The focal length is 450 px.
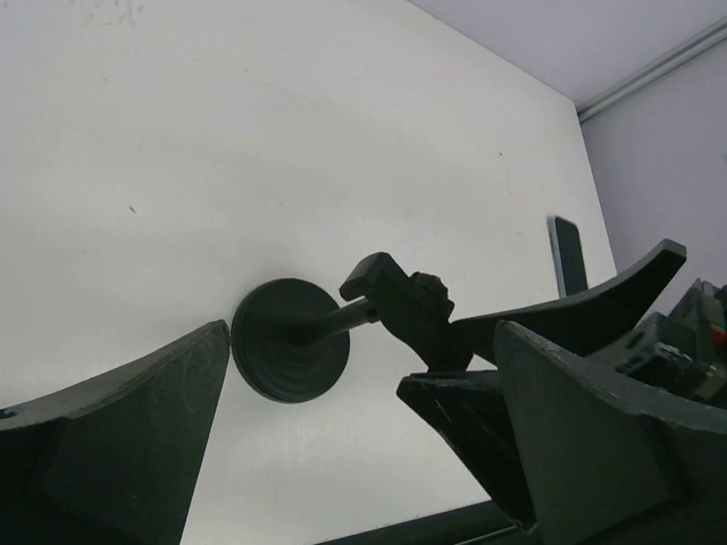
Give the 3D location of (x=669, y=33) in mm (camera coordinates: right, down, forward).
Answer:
(527, -428, 766)

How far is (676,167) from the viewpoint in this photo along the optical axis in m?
0.79

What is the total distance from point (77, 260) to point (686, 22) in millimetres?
962

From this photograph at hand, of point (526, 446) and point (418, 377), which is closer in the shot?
point (526, 446)

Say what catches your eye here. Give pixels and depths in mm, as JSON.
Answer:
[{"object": "phone", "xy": [566, 256], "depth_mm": 715}]

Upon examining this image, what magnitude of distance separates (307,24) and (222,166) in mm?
241

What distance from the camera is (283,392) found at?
0.38 meters

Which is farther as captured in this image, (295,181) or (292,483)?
(295,181)

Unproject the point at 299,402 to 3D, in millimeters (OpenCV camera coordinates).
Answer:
(-58, 107, 389)

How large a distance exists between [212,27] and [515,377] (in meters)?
0.47

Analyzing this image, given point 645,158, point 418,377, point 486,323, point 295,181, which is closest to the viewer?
point 418,377

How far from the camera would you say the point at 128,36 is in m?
0.40

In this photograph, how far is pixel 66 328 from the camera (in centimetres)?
31.1

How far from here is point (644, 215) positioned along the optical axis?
32.74 inches

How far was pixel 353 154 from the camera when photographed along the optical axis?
0.52 meters

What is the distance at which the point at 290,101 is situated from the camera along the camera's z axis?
483 millimetres

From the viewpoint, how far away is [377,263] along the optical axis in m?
0.22

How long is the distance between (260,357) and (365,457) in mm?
139
